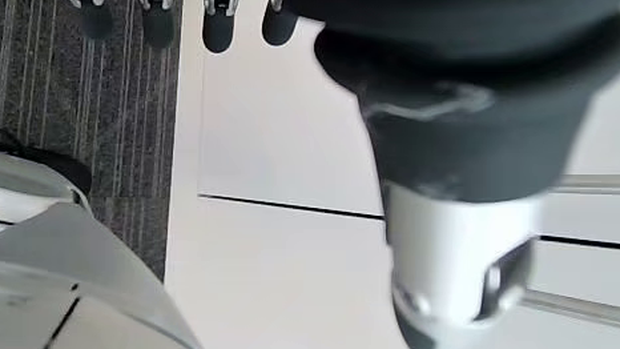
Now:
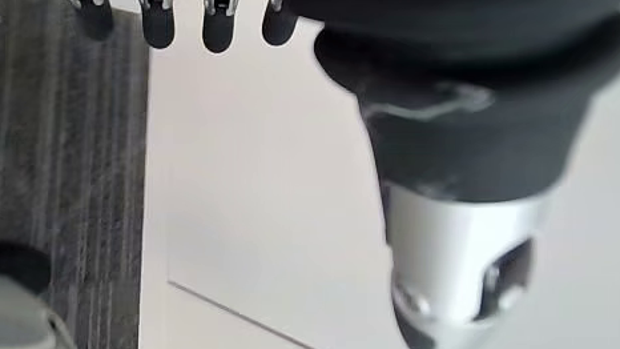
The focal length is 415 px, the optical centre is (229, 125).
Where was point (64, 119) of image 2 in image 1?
[104, 46]
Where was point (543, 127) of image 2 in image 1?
on the gripper
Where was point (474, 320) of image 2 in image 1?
on the gripper
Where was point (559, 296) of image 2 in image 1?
hidden
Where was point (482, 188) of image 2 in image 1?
on the gripper
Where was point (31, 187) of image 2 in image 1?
[74, 104]
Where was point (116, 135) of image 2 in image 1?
[150, 66]
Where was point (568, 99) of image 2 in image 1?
on the gripper
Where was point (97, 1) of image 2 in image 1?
on the gripper
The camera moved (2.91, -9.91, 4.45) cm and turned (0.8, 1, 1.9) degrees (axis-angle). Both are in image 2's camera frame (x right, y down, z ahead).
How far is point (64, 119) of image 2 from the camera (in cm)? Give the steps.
In image 1: (104, 46)
Lens distortion: small
Without the rotation = (104, 46) rotated by (-0.8, -1, -1.9) degrees = (94, 56)
Disparity in y = 56 - 119 = -63 px
Pixels from centre = 56 - 125 = -69 px
Depth = (focal length * move down - pixels from centre * move ahead) / disparity = (415 * (-9.91) - (-69) * 4.45) / (-63) = (-4112.65 - (-307.05)) / (-63) = -3805.6 / (-63) = 60.4 cm
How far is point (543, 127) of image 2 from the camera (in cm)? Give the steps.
In image 1: it moves with the camera, so can't triangulate
Depth by eye ~ 5.1 cm
